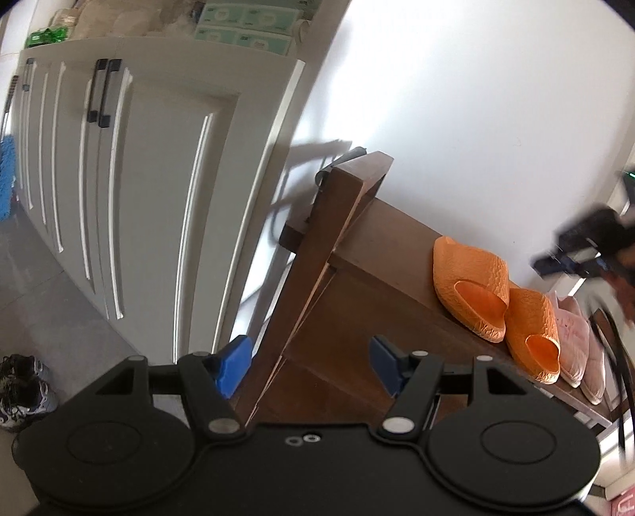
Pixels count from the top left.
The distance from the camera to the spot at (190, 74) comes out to 13.2 inches.
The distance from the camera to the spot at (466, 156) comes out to 24.3 inches.
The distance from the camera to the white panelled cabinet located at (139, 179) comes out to 17.5 inches.
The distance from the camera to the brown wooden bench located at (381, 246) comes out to 17.3 inches.
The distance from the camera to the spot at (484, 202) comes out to 25.3 inches.
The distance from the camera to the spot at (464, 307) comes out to 13.6 inches.
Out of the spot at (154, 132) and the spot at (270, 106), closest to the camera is the spot at (270, 106).
